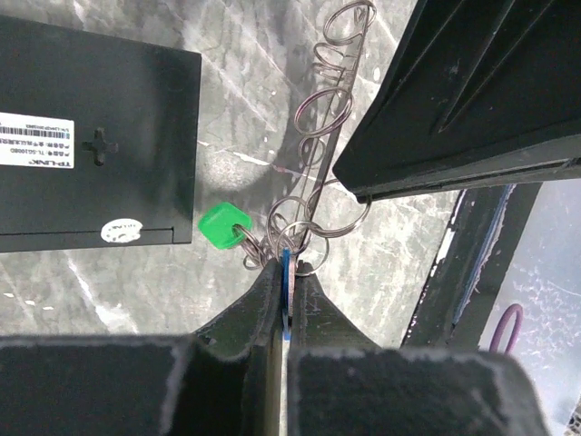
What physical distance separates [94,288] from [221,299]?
7.7 centimetres

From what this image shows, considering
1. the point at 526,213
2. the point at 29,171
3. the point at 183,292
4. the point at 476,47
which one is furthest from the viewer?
the point at 526,213

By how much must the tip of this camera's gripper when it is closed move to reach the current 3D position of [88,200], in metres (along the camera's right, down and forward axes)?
(-0.097, -0.027, 0.041)

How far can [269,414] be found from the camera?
0.064m

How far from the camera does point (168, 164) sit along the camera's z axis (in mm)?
203

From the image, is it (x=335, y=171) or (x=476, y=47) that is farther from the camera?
(x=335, y=171)

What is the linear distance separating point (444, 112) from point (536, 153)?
0.086 ft

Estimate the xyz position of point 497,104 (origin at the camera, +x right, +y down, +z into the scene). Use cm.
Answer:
(5.0, -2.7, 9.1)

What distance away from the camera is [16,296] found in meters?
0.210

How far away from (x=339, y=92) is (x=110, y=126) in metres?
0.148

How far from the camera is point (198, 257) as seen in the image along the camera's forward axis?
251 millimetres

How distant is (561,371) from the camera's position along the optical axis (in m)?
0.576

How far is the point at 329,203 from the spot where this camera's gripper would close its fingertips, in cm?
14.4

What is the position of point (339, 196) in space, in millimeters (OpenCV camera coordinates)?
(37, -16, 290)

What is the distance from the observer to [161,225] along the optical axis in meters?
0.209

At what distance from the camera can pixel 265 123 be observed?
0.248 metres

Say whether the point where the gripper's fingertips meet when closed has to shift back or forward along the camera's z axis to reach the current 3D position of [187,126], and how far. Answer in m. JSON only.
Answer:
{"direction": "forward", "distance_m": 0.053}

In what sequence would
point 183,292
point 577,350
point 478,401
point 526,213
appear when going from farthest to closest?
point 577,350
point 526,213
point 183,292
point 478,401

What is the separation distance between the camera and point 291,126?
0.257m

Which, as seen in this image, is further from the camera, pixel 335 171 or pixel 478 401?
pixel 335 171

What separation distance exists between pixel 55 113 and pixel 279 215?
0.137 metres

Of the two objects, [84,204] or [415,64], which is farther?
[84,204]

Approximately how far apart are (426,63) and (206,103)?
0.491 feet

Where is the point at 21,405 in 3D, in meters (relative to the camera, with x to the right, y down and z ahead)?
(-0.021, 0.015, 0.031)

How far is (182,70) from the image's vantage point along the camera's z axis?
7.63 inches

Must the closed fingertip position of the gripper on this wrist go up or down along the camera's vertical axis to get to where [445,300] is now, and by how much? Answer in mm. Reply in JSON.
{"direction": "down", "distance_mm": 64}
